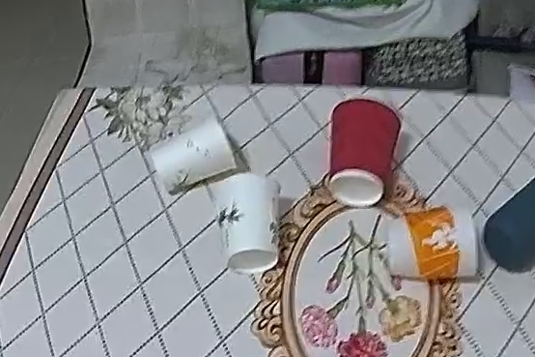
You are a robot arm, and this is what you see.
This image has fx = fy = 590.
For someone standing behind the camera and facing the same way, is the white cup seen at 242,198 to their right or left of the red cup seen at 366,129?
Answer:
Left
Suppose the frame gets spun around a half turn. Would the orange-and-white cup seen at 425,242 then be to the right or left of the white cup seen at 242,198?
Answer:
Left
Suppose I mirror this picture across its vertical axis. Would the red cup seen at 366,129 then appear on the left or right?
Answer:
Left
